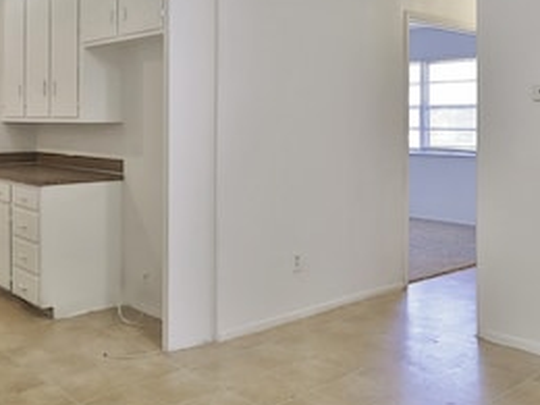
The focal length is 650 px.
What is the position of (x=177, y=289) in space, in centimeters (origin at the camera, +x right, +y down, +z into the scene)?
(-53, 48, 373)

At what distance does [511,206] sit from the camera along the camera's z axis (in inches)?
153

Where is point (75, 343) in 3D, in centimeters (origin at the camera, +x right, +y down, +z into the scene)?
(-113, 80, 382)

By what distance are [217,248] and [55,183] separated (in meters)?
1.21

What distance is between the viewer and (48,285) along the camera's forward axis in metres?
4.19

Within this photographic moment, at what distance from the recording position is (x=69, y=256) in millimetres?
4264

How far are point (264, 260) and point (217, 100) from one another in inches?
41.3

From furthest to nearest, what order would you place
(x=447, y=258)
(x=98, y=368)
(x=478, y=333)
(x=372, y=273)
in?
(x=447, y=258), (x=372, y=273), (x=478, y=333), (x=98, y=368)

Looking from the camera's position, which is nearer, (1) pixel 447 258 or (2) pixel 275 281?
(2) pixel 275 281

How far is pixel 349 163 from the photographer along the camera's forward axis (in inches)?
182

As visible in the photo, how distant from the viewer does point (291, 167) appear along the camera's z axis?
4.24 m

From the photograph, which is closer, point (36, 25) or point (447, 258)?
point (36, 25)

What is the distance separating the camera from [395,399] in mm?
3254

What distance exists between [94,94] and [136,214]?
2.84ft

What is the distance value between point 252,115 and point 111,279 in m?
1.55

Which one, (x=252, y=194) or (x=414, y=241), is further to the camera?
(x=414, y=241)

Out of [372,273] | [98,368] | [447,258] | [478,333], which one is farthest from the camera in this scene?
[447,258]

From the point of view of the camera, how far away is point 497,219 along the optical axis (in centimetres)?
396

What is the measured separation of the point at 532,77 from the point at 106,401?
280 centimetres

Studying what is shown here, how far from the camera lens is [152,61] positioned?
13.7 ft

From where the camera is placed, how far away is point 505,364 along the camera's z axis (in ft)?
12.2

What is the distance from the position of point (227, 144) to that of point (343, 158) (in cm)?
104

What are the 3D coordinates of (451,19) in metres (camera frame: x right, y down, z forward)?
(1.47, -1.51, 5.34)
